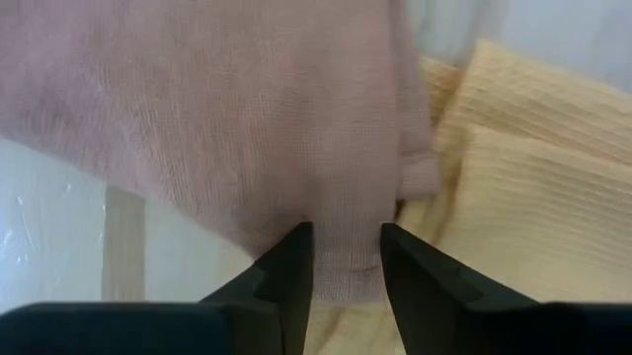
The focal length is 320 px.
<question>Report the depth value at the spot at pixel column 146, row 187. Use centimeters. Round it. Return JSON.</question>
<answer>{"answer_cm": 11}</answer>
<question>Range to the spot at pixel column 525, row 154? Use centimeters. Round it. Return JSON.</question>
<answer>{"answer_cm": 11}</answer>
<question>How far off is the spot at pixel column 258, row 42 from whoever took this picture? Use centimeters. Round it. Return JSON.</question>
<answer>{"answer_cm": 11}</answer>
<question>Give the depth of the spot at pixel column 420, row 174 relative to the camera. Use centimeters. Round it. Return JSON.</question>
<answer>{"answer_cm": 11}</answer>
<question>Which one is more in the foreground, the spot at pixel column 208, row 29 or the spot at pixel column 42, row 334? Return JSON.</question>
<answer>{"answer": "spot at pixel column 42, row 334"}</answer>
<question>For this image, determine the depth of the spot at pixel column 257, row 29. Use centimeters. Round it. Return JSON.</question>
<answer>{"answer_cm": 11}</answer>
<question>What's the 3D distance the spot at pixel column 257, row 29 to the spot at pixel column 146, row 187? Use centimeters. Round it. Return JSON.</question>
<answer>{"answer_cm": 7}</answer>
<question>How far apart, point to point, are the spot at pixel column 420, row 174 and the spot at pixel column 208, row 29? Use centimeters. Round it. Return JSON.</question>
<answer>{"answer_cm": 9}</answer>
